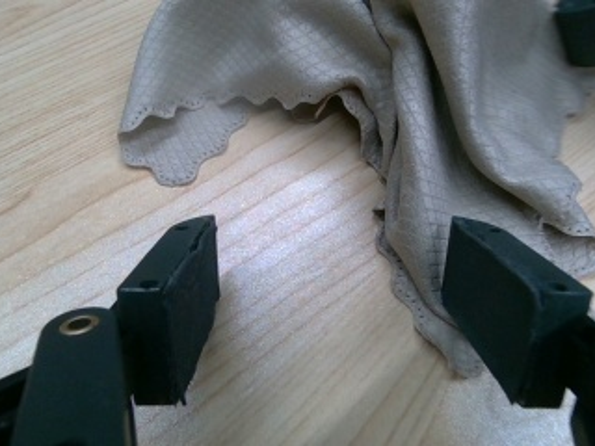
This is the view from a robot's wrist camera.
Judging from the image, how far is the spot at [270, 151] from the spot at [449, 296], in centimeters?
7.1 cm
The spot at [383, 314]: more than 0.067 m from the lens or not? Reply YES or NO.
YES
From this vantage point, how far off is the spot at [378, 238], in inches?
4.6 in
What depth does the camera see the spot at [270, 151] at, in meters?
0.132 m
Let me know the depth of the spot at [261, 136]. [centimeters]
13.5 cm
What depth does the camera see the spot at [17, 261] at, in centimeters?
11.0 cm
